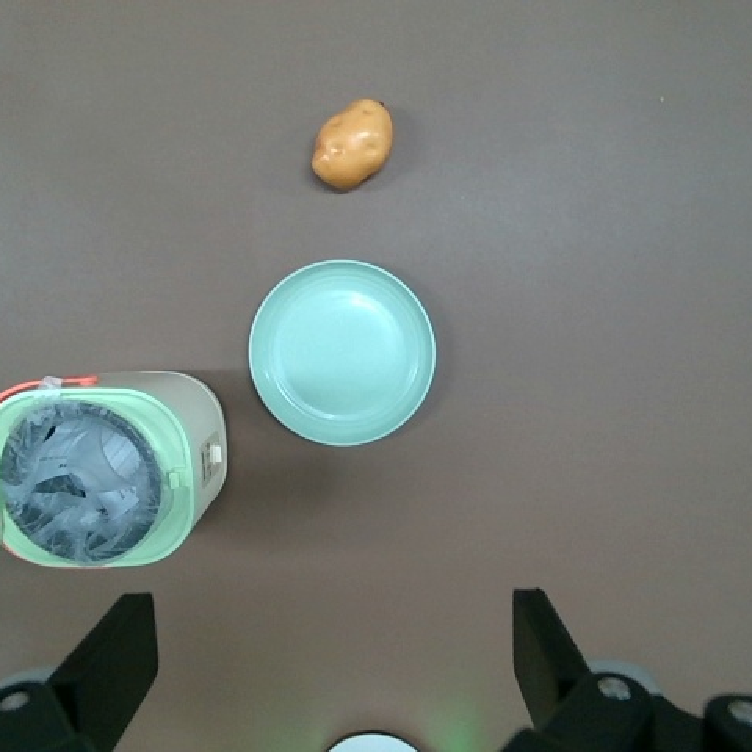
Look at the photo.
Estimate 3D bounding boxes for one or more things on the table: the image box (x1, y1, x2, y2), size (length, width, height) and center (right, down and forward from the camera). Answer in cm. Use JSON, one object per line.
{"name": "turquoise plate", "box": [249, 260, 436, 446], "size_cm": [19.4, 19.3, 1.7], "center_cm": [-3.7, -2.4, 65.6]}

